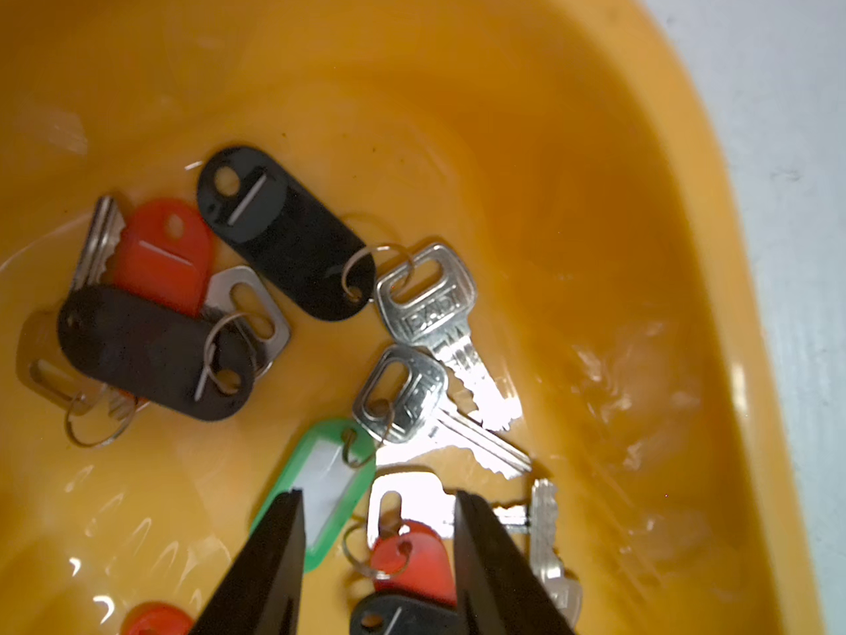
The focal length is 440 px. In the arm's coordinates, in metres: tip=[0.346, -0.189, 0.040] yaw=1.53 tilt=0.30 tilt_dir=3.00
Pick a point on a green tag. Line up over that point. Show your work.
Green tag: at (328, 491)
Where the gripper would land: (371, 454)
Error right in the picture: about -0.012 m
Error up in the picture: about -0.010 m
Picture right, in the arm's axes = (cos(yaw), sin(yaw)) = (cos(1.53), sin(1.53)) = (0.041, 0.999)
Picture up, in the arm's axes = (-sin(yaw), cos(yaw)) = (-0.999, 0.041)
Move = error right * picture right + error up * picture up = -0.012 * (0.041, 0.999) + (-0.010) * (-0.999, 0.041) = (0.009, -0.012) m
New position = tip + move = (0.346, -0.189) + (0.009, -0.012) = (0.355, -0.201) m
Distance to move = sqrt(0.009^2 + (-0.012)^2) = 0.015 m
Lined up to begin with (within 0.02 m)? 0.015 < 0.02, so yes
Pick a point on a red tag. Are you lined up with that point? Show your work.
Red tag: at (416, 560)
Where the gripper would land: (371, 454)
Error right in the picture: about 0.012 m
Error up in the picture: about -0.032 m
Picture right, in the arm's axes = (cos(yaw), sin(yaw)) = (cos(1.53), sin(1.53)) = (0.041, 0.999)
Picture up, in the arm's axes = (-sin(yaw), cos(yaw)) = (-0.999, 0.041)
Move = error right * picture right + error up * picture up = 0.012 * (0.041, 0.999) + (-0.032) * (-0.999, 0.041) = (0.032, 0.011) m
New position = tip + move = (0.346, -0.189) + (0.032, 0.011) = (0.378, -0.178) m
Distance to move = sqrt(0.032^2 + 0.011^2) = 0.034 m
Lined up (within 0.02 m)? 0.034 >= 0.02, so no
